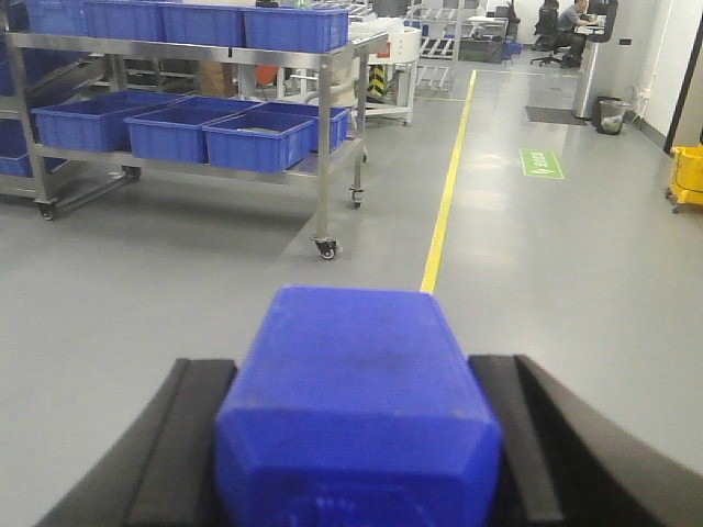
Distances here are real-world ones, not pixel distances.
The distance of point (164, 240) from point (120, 445) is about 99.8 in.
For point (643, 430) versus point (164, 240), the deeper object is point (164, 240).
Point (372, 430) lies at roughly 3.0 in from the camera.
In this image, the depth of point (424, 303) is roughly 4.5 in.
Given point (37, 279) and point (120, 445), the farther one from the lens is point (37, 279).
A straight line from point (372, 430) to point (424, 303) would be 1.7 in long.
From the lens, point (254, 387) is about 3.3 in away.
